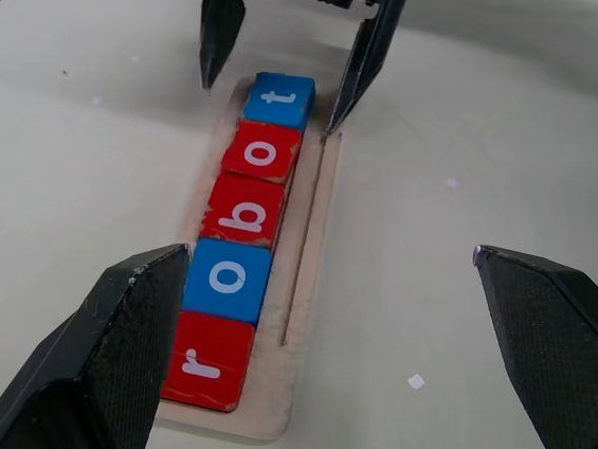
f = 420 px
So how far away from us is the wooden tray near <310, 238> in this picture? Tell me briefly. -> It's roughly 18.1 cm from the lens.
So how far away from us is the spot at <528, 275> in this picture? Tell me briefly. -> It's roughly 8.0 cm from the lens.
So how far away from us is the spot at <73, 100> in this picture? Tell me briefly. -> It's roughly 22.0 cm from the lens.
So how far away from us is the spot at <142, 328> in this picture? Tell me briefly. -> It's roughly 7.4 cm from the lens.
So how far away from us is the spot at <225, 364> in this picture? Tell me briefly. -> It's roughly 14.9 cm from the lens.
